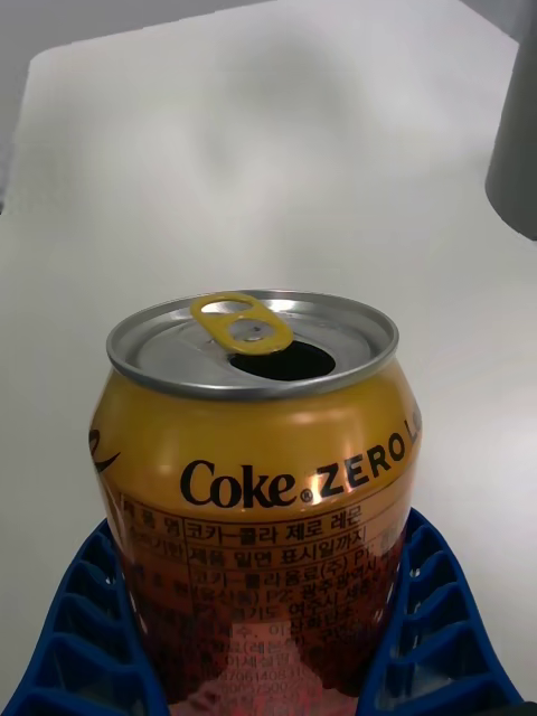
the camera and pixel 36,512 less than 0.5 m apart? Write 1 for yes and 0 for no.
1

Estimate how far pixel 36,512 lies from pixel 88,282 in the physical scene. Give it in metres. Digits only.
0.194

I'm trying to figure out if pixel 168,225 or pixel 21,583 is closer to the camera. Which?
pixel 21,583

Let me know the depth of pixel 170,245. Give it in metres. Digits only.
0.388

Length of the straight line joining pixel 168,225 and pixel 476,511 (metres)? Digits only.
0.336

How far is pixel 170,245 from pixel 21,583 (metres)? Digits only.
0.275

how far away is pixel 476,511 from the camera in this shot
Give it in metres. Digits only.
0.237

